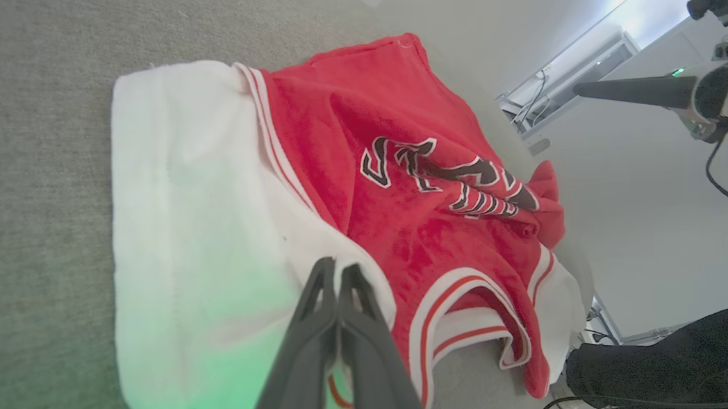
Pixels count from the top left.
Quick one: depth of the grey fabric-covered bench seen at column 3, row 180? 9.7 centimetres.
Tell me the distance from the viewpoint to the spot at column 615, row 37. 138.8 centimetres.
Is the spot at column 265, row 125 at less than 29 centimetres from the camera? (yes/no) Yes.
camera to the spot at column 205, row 226 distance pls 12.4 centimetres.
Could you estimate how far the spot at column 140, row 222 is from the camera? 11.6 centimetres.
From where this photo was taken, how far away is the spot at column 24, row 212? 9.7 centimetres.
